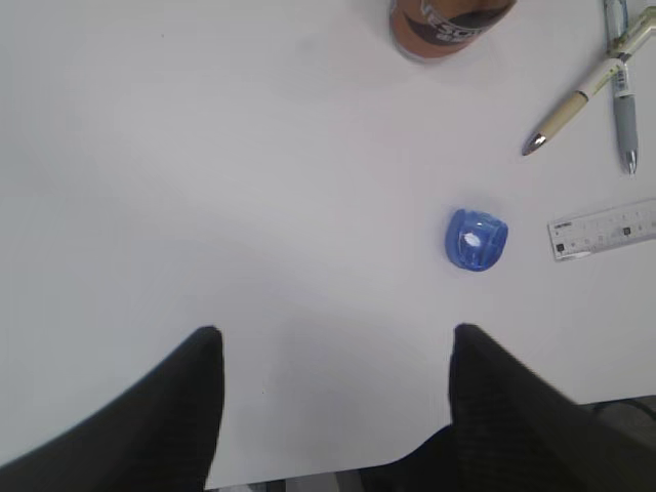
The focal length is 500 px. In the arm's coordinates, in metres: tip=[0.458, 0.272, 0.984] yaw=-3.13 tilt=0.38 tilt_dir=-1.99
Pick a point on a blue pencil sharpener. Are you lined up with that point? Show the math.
Blue pencil sharpener: pixel (477, 235)
Where the gripper would land: (279, 266)
Gap right in the image ≈ 0.131 m
Gap up in the image ≈ 0.022 m
Image right, in the arm's axes = (cos(yaw), sin(yaw)) = (cos(-3.13), sin(-3.13)) = (-1.000, -0.012)
Image up, in the arm's axes = (-sin(yaw), cos(yaw)) = (0.012, -1.000)
Move = gap right × image right + gap up × image up = 0.131 × (-1.000, -0.012) + 0.022 × (0.012, -1.000) = (-0.131, -0.024) m
New position = tip + move = (0.458, 0.272) + (-0.131, -0.024) = (0.327, 0.248) m
Length of the move = √((-0.131)² + (-0.024)²) = 0.133 m
Lined up (within 0.02 m)? 0.133 ≥ 0.02, so no
